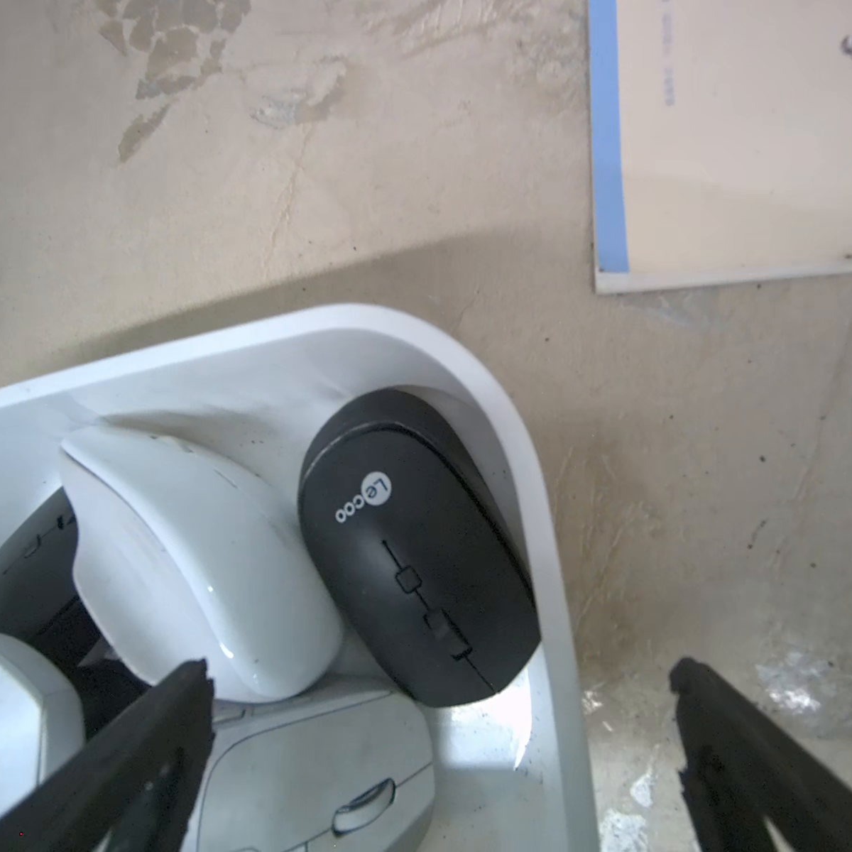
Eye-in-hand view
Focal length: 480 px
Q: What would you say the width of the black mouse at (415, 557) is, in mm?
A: The black mouse at (415, 557): about 58 mm.
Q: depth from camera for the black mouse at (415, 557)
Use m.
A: Roughly 0.142 m.
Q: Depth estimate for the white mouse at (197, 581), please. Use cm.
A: 12.9 cm from the camera.
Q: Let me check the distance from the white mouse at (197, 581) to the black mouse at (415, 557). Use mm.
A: 60 mm or so.
